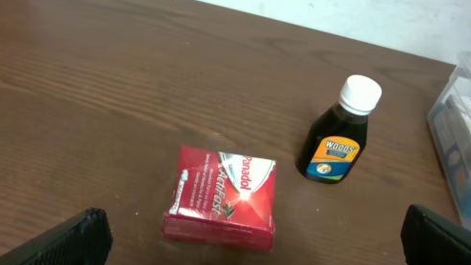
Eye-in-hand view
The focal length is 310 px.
what depth is the white cap seen at (362,90) at
Tell me briefly. -> Its depth is about 25.1 centimeters.
Determine whether the red box seen at (220,213) is narrower than 4.7 centimeters. Answer yes or no. -> No
distance from camera to the red box seen at (220,213)? Tell me briefly. -> Around 23.1 centimeters.
What gripper opening do I need for the white cap seen at (362,90)? Tell me briefly. -> About 2.9 centimeters.
